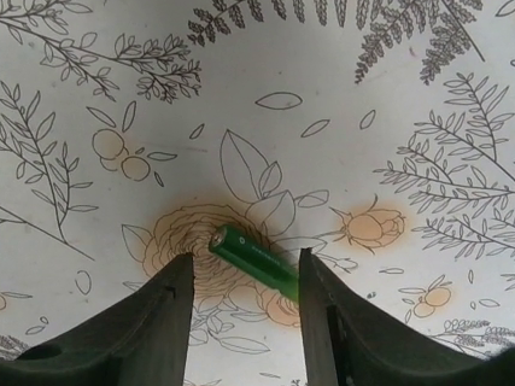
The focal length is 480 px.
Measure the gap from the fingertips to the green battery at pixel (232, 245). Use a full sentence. Measured from the fingertips, the green battery at pixel (232, 245) is 7mm away.
